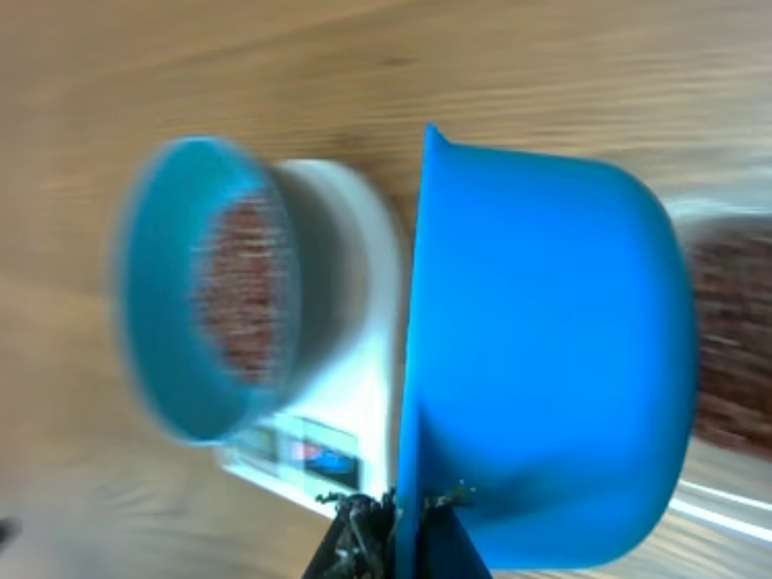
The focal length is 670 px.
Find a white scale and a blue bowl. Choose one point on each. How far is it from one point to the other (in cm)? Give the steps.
White scale: pixel (317, 451), depth ≈ 42.0 cm
Blue bowl: pixel (201, 174), depth ≈ 39.8 cm
Difference across the image ≈ 18.2 cm
Depth difference = 42.0 - 39.8 = 2.2 cm
Straight-line distance = sqrt(difference across the image^2 + depth difference^2) = sqrt(18.2^2 + 2.2^2) = 18.3 cm
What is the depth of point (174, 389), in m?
0.405
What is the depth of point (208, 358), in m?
0.427
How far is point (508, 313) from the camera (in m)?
0.103
